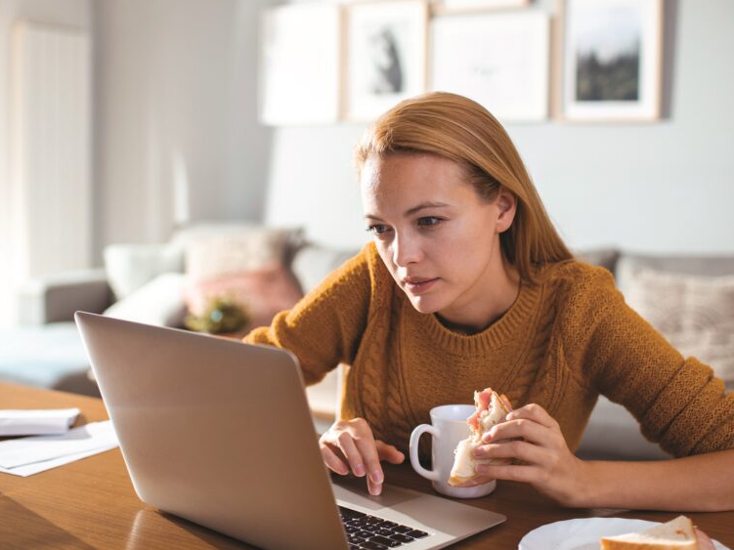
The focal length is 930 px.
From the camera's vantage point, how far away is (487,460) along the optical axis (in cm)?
105

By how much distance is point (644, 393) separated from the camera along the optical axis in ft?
4.11

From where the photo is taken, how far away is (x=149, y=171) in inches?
192

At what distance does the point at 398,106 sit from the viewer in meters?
1.32

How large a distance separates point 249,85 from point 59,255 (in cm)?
129

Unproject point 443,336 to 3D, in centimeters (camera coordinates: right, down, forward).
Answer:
(12, 9, 142)

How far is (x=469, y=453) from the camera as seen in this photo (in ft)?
3.46

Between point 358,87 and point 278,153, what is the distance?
22.2 inches

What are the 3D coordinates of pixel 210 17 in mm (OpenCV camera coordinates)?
(-798, -1318, 4769)

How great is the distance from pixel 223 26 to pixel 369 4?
88cm

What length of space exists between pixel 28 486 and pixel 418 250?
1.92ft

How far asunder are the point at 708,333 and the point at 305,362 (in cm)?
195

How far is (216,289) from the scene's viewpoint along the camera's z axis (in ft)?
12.9

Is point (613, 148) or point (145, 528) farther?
point (613, 148)

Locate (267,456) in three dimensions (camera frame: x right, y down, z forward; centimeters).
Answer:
(-9, 17, 88)

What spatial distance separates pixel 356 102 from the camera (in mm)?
4389

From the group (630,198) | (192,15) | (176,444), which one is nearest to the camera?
(176,444)

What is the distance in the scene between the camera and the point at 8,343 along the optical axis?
11.7 ft

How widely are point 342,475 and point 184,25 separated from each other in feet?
13.2

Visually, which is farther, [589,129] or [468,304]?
[589,129]

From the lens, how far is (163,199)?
4.89 meters

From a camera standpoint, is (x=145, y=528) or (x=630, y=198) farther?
(x=630, y=198)

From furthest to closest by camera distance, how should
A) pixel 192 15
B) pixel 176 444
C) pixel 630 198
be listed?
pixel 192 15 → pixel 630 198 → pixel 176 444
